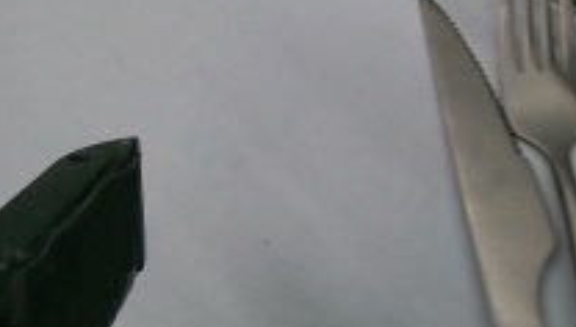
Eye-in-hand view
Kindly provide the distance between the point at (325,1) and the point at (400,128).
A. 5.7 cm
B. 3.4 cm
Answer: A
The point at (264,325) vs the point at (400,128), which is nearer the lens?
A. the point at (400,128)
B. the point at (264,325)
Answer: B
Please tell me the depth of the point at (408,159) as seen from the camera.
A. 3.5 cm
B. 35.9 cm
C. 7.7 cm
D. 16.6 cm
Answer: D
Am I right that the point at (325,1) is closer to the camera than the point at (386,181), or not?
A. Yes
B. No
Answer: B
